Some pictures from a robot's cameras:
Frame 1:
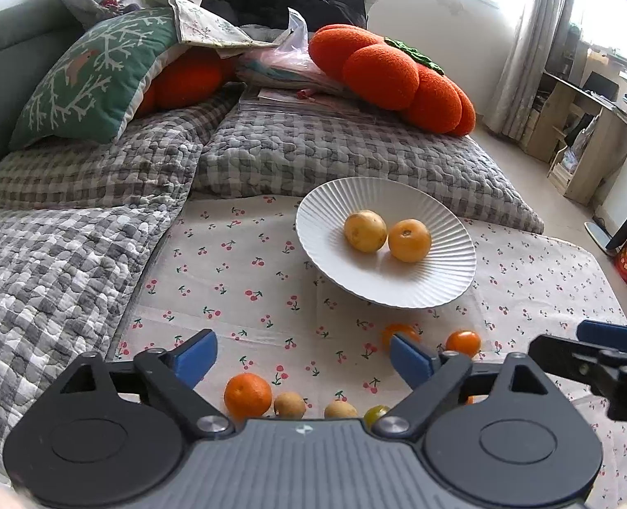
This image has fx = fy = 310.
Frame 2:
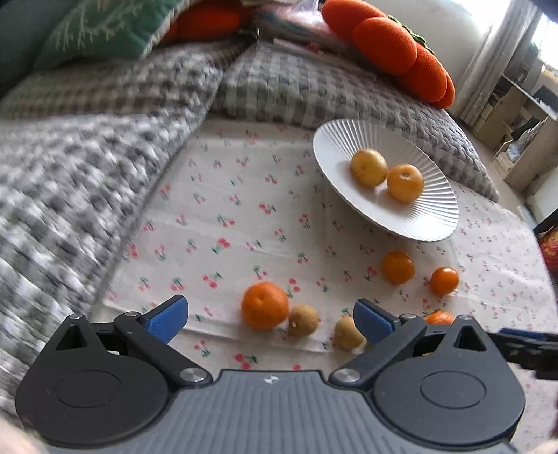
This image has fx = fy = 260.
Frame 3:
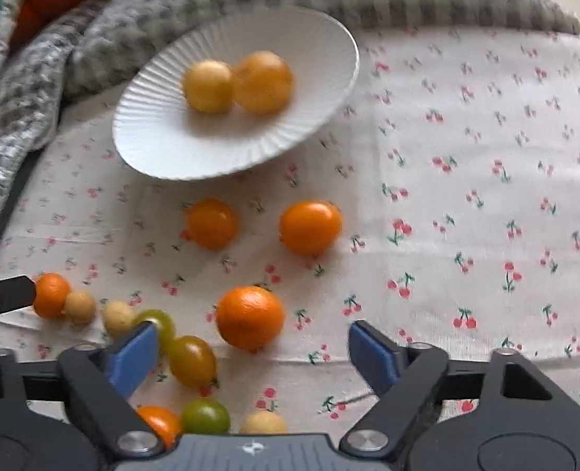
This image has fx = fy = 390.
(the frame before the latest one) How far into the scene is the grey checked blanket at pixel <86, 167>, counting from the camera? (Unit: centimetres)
About 19 centimetres
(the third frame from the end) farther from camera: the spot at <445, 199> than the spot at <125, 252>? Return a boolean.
True
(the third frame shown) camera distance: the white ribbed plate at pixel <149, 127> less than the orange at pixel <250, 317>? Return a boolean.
False
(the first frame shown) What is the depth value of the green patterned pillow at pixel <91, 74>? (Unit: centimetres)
About 31 centimetres
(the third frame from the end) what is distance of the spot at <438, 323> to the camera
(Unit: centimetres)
About 30 centimetres
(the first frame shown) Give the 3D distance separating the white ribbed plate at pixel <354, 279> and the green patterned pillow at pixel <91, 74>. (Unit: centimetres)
About 48 centimetres
